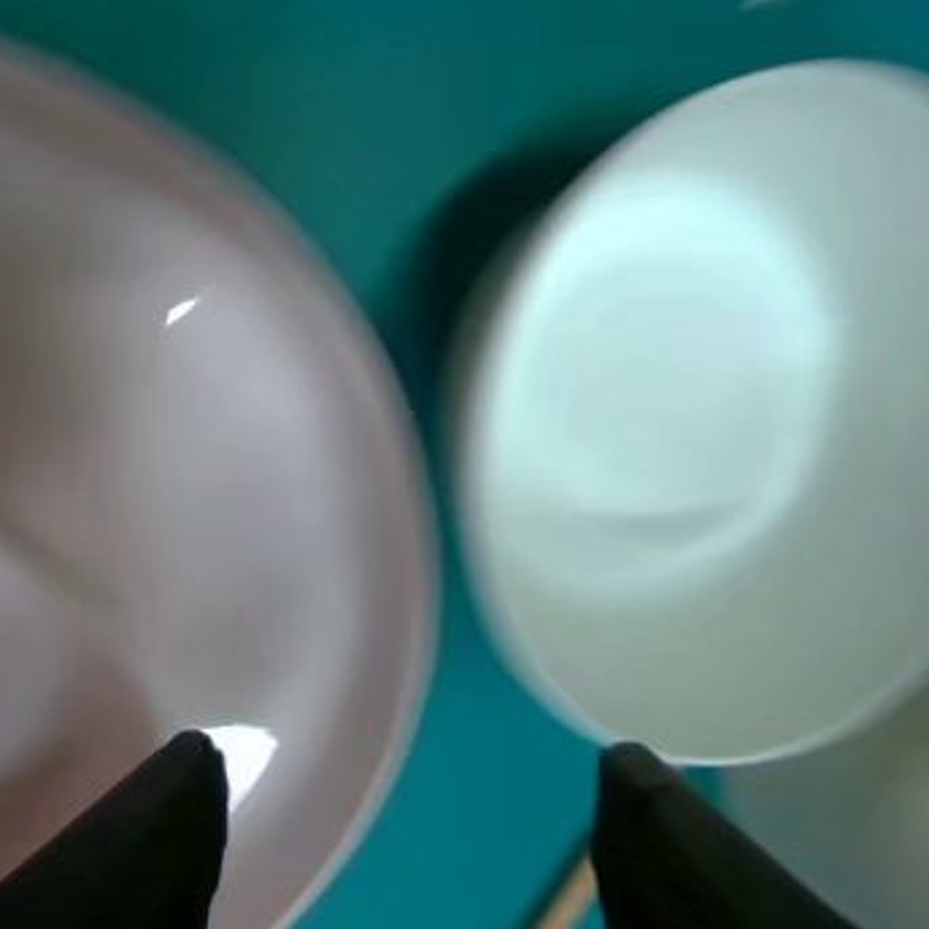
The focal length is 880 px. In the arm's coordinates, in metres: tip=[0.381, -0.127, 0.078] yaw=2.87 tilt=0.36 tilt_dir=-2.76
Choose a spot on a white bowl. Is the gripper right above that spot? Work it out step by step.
White bowl: pixel (762, 398)
Where the gripper would land: (294, 552)
Gap right in the image ≈ 0.103 m
Gap up in the image ≈ 0.027 m
Image right, in the arm's axes = (cos(yaw), sin(yaw)) = (cos(2.87), sin(2.87)) = (-0.963, 0.268)
Image up, in the arm's axes = (-sin(yaw), cos(yaw)) = (-0.268, -0.963)
Move = gap right × image right + gap up × image up = 0.103 × (-0.963, 0.268) + 0.027 × (-0.268, -0.963) = (-0.106, 0.002) m
Goal = tip + move = (0.381, -0.127) + (-0.106, 0.002) = (0.275, -0.125) m
Length of the move = √((-0.106)² + 0.002²) = 0.106 m
Lined up (within 0.02 m)? 0.106 ≥ 0.02, so no
